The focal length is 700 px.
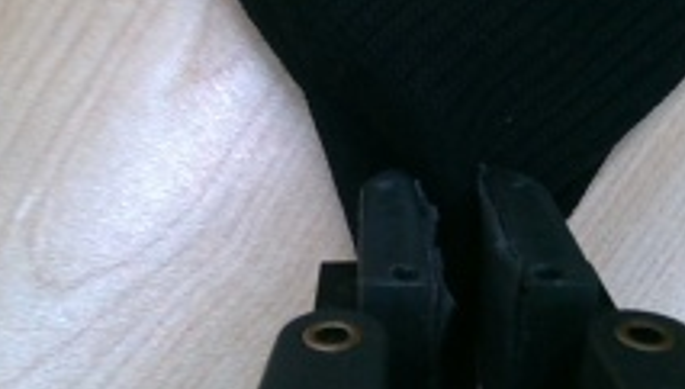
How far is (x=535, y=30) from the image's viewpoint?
91 mm

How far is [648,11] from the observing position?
0.093 m

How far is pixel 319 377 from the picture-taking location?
63 mm

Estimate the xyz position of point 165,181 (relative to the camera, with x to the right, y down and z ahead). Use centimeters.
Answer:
(-2.9, -0.2, 11.8)

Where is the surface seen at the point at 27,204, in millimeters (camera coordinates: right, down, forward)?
(-52, 2, 116)

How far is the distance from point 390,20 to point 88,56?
5.8 cm

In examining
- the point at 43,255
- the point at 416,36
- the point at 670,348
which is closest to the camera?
the point at 670,348

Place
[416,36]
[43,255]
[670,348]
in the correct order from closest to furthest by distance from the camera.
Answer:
[670,348]
[416,36]
[43,255]

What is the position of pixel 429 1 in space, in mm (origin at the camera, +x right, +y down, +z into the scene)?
(11, -25, 90)

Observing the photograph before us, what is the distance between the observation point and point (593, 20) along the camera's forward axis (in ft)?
0.303

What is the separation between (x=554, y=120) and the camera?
0.092 m

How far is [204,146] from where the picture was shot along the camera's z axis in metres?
0.119

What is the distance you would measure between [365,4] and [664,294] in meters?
0.075

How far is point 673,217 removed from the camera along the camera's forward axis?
0.122m

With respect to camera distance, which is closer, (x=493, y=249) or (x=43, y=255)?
(x=493, y=249)

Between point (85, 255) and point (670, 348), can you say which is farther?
point (85, 255)

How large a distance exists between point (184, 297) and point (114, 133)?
0.098ft

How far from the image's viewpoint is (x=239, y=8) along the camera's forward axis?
0.121 metres

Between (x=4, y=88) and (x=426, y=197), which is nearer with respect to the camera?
(x=426, y=197)

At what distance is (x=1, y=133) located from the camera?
4.61 inches
